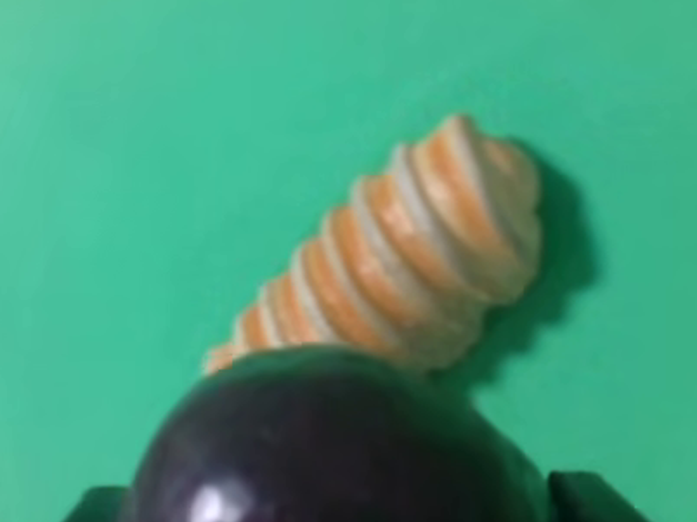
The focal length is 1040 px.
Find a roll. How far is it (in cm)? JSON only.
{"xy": [396, 261], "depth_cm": 30.4}
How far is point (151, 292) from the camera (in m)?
0.443
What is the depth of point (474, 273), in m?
0.298
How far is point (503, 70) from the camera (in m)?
0.342
